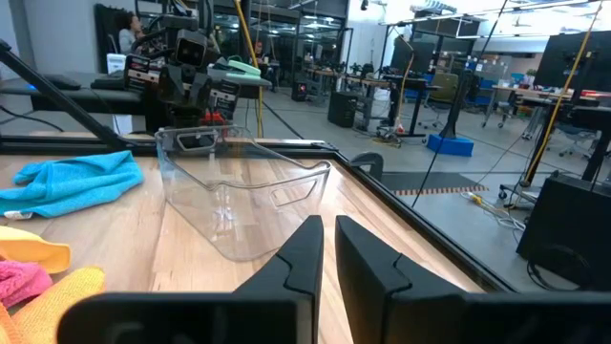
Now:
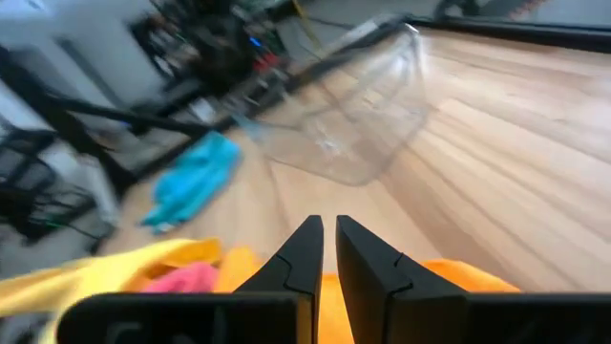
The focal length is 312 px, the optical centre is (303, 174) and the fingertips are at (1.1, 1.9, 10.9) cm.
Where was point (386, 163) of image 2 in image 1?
[264, 253]
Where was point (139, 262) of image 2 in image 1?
out of view
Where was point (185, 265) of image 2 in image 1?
[18, 261]
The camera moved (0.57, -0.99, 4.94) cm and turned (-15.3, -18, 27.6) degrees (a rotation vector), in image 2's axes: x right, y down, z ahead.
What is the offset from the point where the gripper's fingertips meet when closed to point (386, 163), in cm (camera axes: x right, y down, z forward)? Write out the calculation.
Same point in image 1: (264, 253)
Lens distortion: small
Without the rotation = (264, 253) rotated by (15.3, 18, -27.6) degrees = (381, 157)
Disparity in y = 157 - 163 = -6 px, too small to triangulate
Estimated depth: about 35.6 cm
Right of the camera = (x - centre x) * depth / focal length = (386 - 303) * 35.6 / 312 = 9.5 cm
Down from the camera = (y - centre y) * depth / focal length = (163 - 174) * 35.6 / 312 = -1.3 cm
From the fingertips = (right, down, depth) - fingertips = (9.5, -1.3, 35.6) - (1.1, 1.9, 10.9) = (8.4, -3.2, 24.7) cm
If I closed now, would that point be between the fingertips? no
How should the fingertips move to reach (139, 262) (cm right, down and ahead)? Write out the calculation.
Same point in image 1: out of view, so can't triangulate
Estimated depth: about 29.4 cm
Right of the camera = (x - centre x) * depth / focal length = (139 - 303) * 29.4 / 312 = -15.5 cm
Down from the camera = (y - centre y) * depth / focal length = (262 - 174) * 29.4 / 312 = 8.3 cm
From the fingertips = (right, down, depth) - fingertips = (-15.5, 8.3, 29.4) - (1.1, 1.9, 10.9) = (-16.6, 6.4, 18.5) cm
If I closed now, would that point be between the fingertips? no
